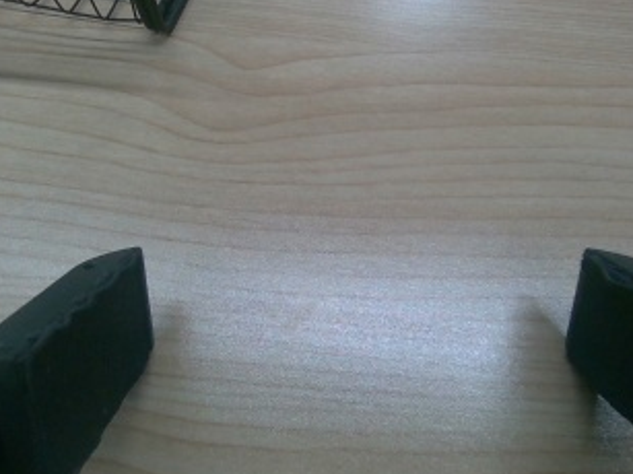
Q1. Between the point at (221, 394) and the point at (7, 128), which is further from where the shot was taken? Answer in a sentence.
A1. The point at (7, 128) is further away.

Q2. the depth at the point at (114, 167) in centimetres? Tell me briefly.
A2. Estimated at 12.3 centimeters.

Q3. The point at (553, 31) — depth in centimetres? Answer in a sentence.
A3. It's roughly 14.6 centimeters from the lens.

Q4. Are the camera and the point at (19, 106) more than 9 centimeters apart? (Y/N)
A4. Y

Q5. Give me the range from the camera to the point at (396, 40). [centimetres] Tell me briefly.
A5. 14.5 centimeters or so.

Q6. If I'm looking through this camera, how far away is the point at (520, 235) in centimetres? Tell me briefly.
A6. Maybe 11.3 centimeters.

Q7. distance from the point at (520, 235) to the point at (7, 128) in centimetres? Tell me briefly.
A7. Estimated: 14.6 centimeters.

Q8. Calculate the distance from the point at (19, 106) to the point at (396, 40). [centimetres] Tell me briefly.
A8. roughly 11.8 centimeters

